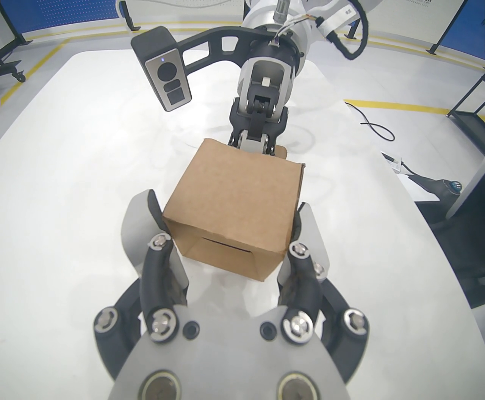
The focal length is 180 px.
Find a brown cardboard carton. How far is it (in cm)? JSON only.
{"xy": [229, 210], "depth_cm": 11.0}
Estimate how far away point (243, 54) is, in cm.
18.1
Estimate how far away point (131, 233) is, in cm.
9.5
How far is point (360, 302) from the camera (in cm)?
16.6
